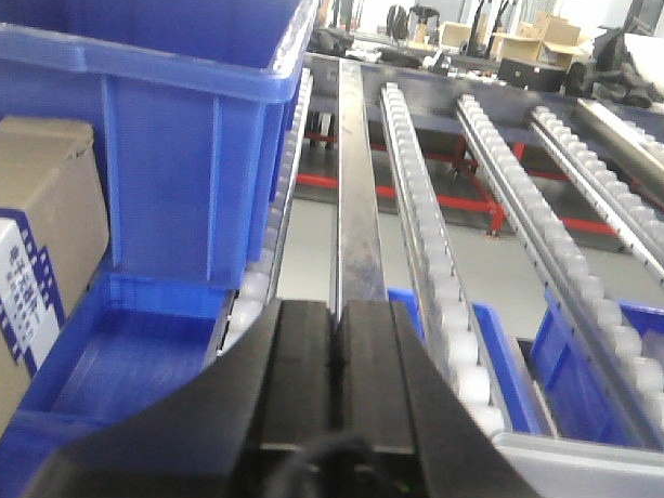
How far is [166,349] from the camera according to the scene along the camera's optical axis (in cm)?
96.0

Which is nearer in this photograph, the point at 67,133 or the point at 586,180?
the point at 67,133

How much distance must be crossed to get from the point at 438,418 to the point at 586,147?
0.968 m

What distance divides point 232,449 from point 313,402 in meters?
0.024

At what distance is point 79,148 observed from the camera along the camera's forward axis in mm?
316

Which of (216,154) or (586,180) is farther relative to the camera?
(586,180)

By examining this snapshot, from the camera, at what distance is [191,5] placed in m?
0.668

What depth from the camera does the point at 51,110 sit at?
0.321 metres

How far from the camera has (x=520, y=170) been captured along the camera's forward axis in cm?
76.7

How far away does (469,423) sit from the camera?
0.079 metres

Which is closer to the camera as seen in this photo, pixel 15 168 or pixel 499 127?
pixel 15 168

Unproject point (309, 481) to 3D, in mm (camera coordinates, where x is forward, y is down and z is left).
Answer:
(75, 31, 3)

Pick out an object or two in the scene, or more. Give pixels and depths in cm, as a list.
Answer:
- steel divider rail [360,202]: 55.8 cm
- cardboard box [35,235]: 28.2 cm

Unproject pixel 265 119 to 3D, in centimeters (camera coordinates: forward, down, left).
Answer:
(34.7, -8.5, 4.4)

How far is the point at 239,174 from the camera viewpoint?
13.78 inches

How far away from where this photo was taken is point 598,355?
18.26 inches

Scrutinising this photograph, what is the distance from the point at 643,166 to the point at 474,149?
250 mm

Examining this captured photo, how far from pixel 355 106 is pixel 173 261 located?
55.7cm
